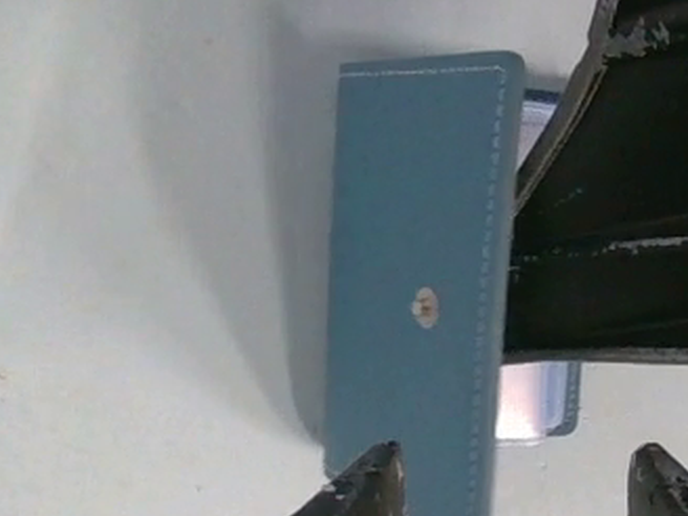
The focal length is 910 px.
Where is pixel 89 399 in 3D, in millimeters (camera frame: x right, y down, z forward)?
(-59, 34, 227)

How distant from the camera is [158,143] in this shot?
22.7 cm

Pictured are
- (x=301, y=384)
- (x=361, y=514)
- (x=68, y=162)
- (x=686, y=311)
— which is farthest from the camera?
(x=301, y=384)

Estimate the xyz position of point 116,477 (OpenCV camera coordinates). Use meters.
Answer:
(-0.054, 0.054, 0.231)

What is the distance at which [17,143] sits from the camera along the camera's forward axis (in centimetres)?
21.7

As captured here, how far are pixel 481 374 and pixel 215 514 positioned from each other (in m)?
0.093

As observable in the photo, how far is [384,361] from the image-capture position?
0.713ft

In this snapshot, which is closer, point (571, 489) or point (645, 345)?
point (645, 345)

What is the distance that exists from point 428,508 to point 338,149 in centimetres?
9.3

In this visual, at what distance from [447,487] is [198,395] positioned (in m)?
0.073

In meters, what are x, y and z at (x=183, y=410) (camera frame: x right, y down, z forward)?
(-0.039, 0.039, 0.236)

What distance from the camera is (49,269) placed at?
0.222 meters

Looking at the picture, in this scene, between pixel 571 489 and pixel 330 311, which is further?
pixel 571 489

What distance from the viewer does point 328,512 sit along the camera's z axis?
0.112 metres

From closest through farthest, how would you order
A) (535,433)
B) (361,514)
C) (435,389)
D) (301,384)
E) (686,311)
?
(361,514), (686,311), (435,389), (301,384), (535,433)

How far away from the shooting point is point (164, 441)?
235 millimetres

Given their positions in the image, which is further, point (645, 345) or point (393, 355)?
point (393, 355)

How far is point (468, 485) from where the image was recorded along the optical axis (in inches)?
7.43

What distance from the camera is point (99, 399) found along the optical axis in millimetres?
228

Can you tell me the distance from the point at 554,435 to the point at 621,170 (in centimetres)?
12.8

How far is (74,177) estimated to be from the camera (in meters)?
0.222

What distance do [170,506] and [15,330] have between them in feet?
0.188

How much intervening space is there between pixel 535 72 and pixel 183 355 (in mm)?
126
